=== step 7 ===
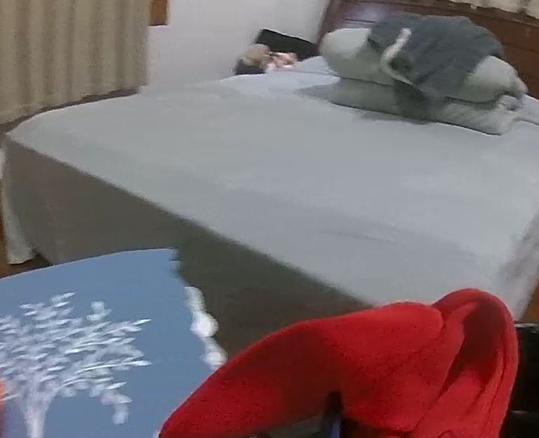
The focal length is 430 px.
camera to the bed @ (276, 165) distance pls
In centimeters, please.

Looks like 88.3 centimeters.

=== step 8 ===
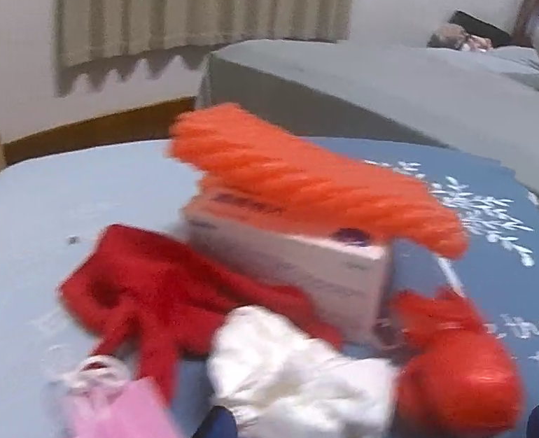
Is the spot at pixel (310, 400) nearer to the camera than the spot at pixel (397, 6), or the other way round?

It's the spot at pixel (310, 400).

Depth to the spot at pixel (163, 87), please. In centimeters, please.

About 205.2 centimeters from the camera.

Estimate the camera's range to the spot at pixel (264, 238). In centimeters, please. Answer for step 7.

The camera is 64.1 centimeters from the spot at pixel (264, 238).

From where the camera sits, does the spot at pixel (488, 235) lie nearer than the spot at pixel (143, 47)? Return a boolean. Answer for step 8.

True

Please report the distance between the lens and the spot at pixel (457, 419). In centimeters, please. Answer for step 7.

I'd estimate 8.1 centimeters.

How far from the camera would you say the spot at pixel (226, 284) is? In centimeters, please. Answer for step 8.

Looks like 20.7 centimeters.

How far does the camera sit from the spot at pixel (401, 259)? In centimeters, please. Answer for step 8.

It's 27.3 centimeters away.

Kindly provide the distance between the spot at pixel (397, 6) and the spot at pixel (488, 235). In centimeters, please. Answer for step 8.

Best guess: 264.9 centimeters.

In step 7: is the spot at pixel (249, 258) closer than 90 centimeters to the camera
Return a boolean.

True

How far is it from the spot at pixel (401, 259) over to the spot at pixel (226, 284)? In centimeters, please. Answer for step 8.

About 12.7 centimeters.

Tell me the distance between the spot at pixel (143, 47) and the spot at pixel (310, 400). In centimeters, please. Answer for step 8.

About 202.6 centimeters, straight-line.

